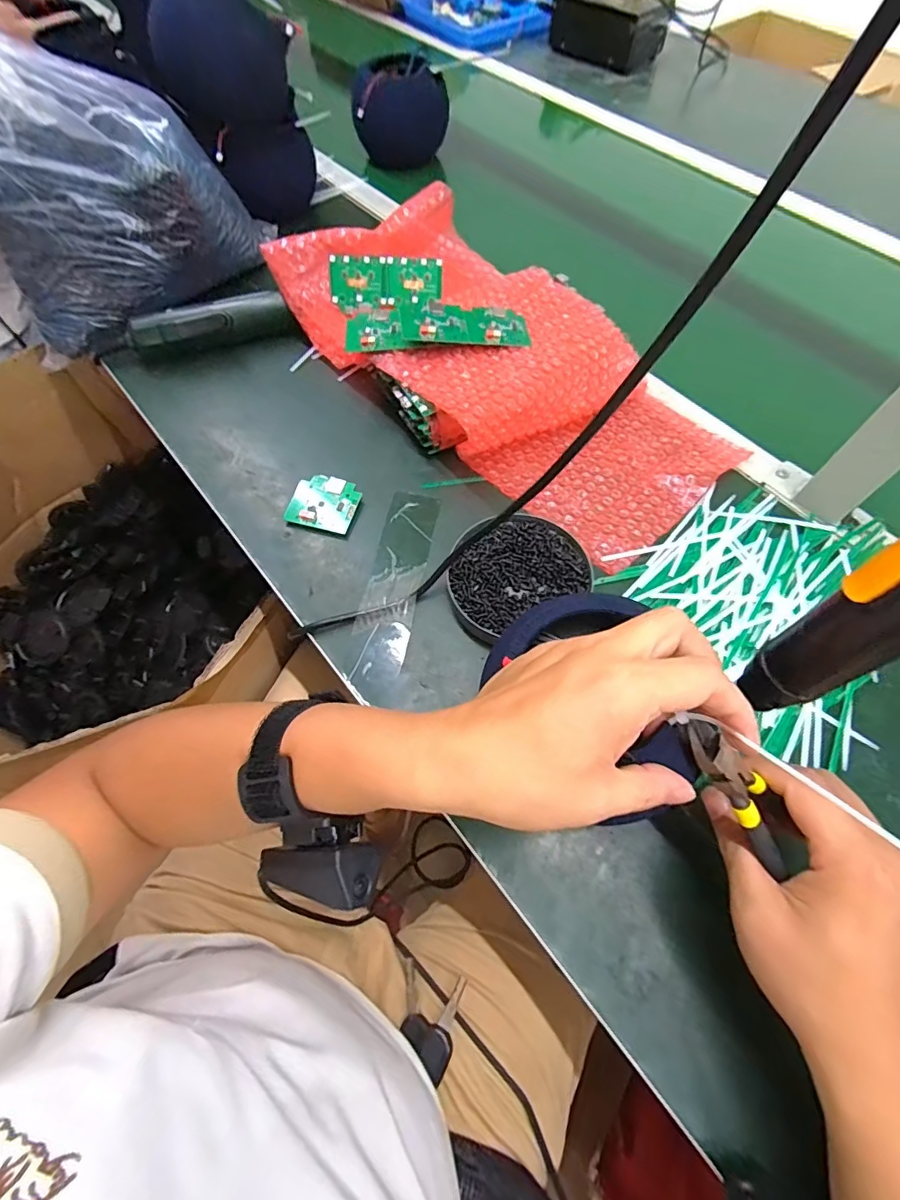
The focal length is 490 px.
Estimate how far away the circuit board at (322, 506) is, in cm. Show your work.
Edge pixels: (292, 495), (357, 511)
Physical size ≈ 6.0 cm
Size in pixels = √((357 - 292)² + (511 - 495)²) = 67 px
Depth = focal length × physical size / size in pixels = 490 × 6.0 / 67 = 43.9 cm
